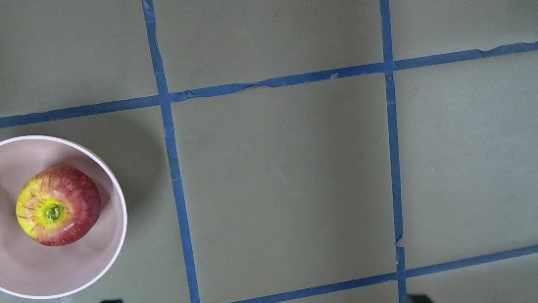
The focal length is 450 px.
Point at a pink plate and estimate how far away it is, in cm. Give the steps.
Pixel: (23, 268)
Edges: (31, 297), (44, 137)
Apparent size = sqrt((44 - 31)**2 + (297 - 137)**2) = 161 px
Actual size ~ 14.7 cm
Distance from the camera = focal length * actual size / apparent size = 450 * 14.7 / 161 = 41.1 cm
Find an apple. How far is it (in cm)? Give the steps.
Pixel: (58, 206)
Edges: (28, 235), (87, 176)
Apparent size = sqrt((87 - 28)**2 + (235 - 176)**2) = 83 px
Actual size ~ 7.2 cm
Distance from the camera = focal length * actual size / apparent size = 450 * 7.2 / 83 = 39.0 cm
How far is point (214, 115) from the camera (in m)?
0.462
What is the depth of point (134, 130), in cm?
45.7
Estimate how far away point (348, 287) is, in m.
0.514
